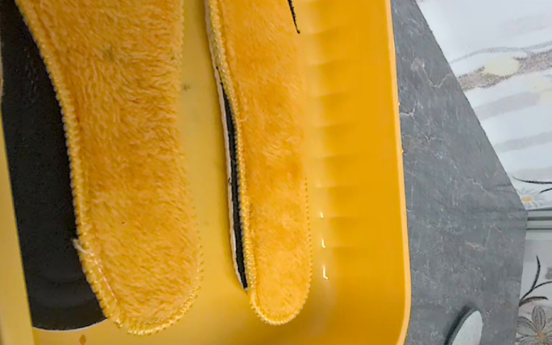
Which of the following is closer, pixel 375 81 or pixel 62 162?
pixel 62 162

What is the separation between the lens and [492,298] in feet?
2.23

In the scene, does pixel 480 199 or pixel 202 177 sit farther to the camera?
pixel 480 199

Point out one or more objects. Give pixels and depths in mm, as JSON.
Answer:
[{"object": "black insole", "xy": [30, 156], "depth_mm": 219}]

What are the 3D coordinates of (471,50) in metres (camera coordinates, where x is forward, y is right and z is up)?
(0.604, 0.262, 0.153)

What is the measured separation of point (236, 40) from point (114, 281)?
0.445ft

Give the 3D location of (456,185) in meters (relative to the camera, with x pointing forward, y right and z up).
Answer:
(0.587, 0.236, -0.016)

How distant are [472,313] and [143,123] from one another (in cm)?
51.6

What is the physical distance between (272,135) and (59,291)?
13.3 cm

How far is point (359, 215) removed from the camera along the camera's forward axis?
343 mm

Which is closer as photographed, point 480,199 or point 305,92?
point 305,92

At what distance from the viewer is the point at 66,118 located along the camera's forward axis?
0.705 ft

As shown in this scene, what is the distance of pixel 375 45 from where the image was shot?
327 millimetres

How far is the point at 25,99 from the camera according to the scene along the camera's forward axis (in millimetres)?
218

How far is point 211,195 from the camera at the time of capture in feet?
0.97

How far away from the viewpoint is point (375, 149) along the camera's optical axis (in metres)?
0.33

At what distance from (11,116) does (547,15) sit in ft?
1.81

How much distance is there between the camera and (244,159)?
282 millimetres
